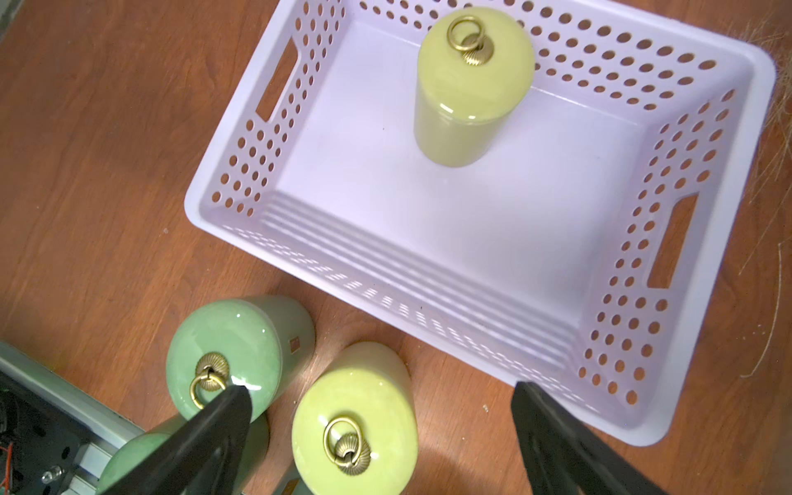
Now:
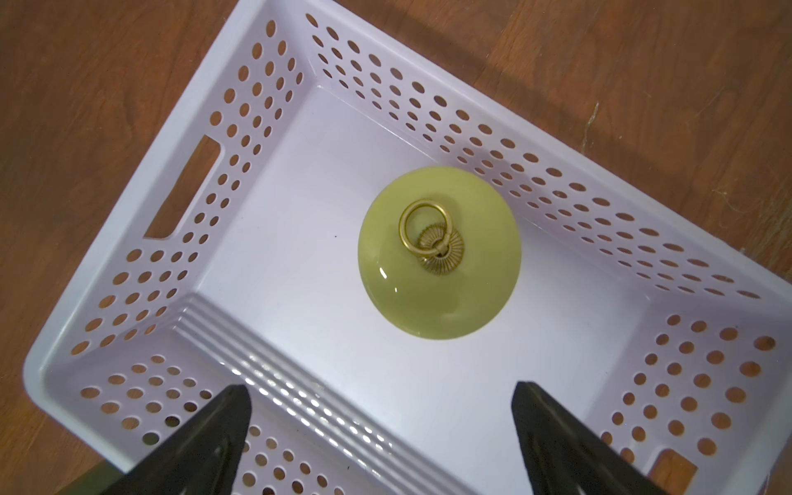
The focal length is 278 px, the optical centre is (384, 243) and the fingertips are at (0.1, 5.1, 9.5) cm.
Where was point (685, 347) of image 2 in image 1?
[676, 137]
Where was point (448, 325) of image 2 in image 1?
[484, 104]
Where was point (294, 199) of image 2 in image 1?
[347, 106]
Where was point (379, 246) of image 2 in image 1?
[433, 58]
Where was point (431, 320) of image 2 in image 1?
[473, 102]
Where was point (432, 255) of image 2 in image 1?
[471, 50]
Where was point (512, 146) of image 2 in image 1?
[531, 7]
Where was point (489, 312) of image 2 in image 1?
[512, 98]
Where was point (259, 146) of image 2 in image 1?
[318, 64]
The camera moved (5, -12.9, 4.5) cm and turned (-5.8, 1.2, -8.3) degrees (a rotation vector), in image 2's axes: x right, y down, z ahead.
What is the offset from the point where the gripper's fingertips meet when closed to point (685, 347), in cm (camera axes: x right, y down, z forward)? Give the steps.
Match in image 1: (676, 137)
Lens distortion: small, but non-square pixels can throw off triangulation
Estimated depth ≈ 17.6 cm
Right of the camera ≈ 19.1 cm
Down from the camera ≈ 6.2 cm
From the fingertips = (right, down, depth) - fingertips = (19.1, 6.2, 17.6) - (0.1, 5.1, 9.5) = (19.0, 1.1, 8.1) cm
Between the fingers? no
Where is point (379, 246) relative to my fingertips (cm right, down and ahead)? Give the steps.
Match in image 1: (433, 58)
Lens distortion: small, but non-square pixels can throw off triangulation
Estimated depth ≈ 13.4 cm
Right of the camera = (x - centre x) * depth / focal length = (379 - 384) * 13.4 / 278 = -0.2 cm
Down from the camera = (y - centre y) * depth / focal length = (246 - 243) * 13.4 / 278 = 0.1 cm
From the fingertips = (right, down, depth) - fingertips = (-0.2, 0.1, 13.4) - (0.1, 5.1, 9.5) = (-0.3, -5.0, 3.9) cm
Between the fingers? no
